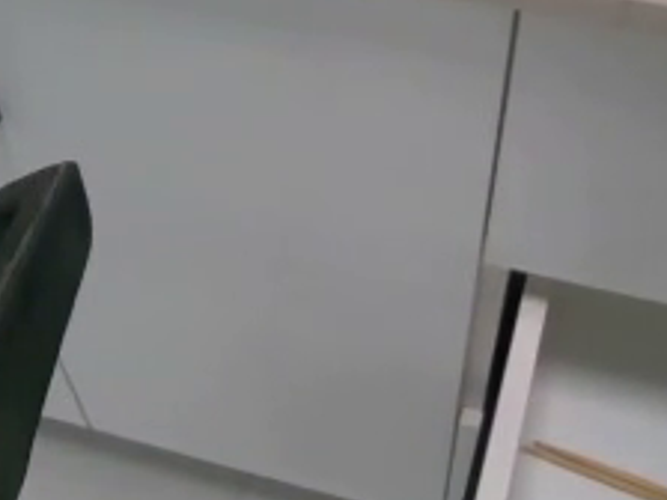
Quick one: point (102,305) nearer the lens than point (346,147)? No.
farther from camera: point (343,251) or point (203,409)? point (203,409)
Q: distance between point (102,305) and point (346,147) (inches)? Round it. 12
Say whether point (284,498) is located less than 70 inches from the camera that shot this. Yes.
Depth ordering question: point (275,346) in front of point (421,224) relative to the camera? No.
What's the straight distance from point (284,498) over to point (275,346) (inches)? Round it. 12
